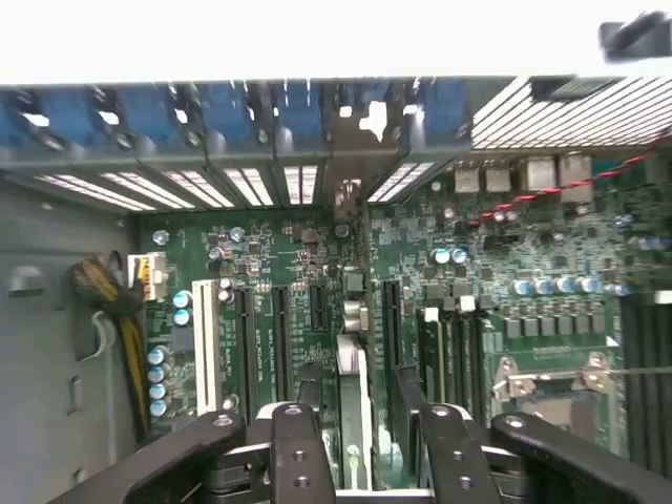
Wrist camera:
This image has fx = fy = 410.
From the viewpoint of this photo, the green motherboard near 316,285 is 9.1 in away.
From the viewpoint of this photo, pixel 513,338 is 9.4 in away.
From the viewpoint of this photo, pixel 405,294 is 9.3 in away.
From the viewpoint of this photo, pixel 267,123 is 4.8 in away.
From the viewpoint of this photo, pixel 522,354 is 9.4 in away.
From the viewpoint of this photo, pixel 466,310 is 8.6 in away.
